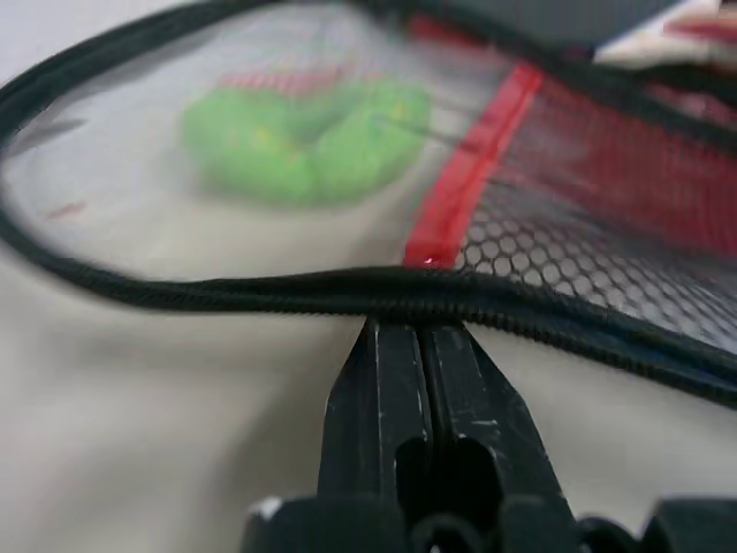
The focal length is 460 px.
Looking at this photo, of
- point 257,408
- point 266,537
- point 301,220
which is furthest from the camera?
point 301,220

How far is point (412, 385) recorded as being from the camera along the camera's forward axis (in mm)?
65

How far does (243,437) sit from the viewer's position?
0.293ft

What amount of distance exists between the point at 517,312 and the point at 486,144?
77mm

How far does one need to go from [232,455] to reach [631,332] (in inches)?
2.99

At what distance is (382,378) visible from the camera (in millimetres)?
65

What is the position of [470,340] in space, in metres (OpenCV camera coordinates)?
(0.016, 0.010, 0.072)

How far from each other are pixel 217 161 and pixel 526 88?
107 mm

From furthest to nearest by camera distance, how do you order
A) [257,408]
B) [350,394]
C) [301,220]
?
[301,220] > [257,408] > [350,394]

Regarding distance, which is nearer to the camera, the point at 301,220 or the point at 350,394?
the point at 350,394

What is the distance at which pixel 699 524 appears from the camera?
0.167ft

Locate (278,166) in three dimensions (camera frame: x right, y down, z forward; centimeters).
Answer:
(-2.8, -3.5, 14.3)

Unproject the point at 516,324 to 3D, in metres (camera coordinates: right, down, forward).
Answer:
(0.025, 0.008, 0.076)

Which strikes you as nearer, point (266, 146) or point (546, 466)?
point (546, 466)

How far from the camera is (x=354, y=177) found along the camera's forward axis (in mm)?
143

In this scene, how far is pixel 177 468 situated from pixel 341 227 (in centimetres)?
7.6

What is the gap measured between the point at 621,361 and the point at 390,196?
85 millimetres

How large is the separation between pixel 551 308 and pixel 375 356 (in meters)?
0.031

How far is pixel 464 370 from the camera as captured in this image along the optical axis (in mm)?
67

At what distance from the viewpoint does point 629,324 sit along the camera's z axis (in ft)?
0.251

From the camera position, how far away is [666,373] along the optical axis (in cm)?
7.8

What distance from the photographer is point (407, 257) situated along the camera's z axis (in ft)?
0.326

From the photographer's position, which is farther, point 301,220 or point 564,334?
point 301,220
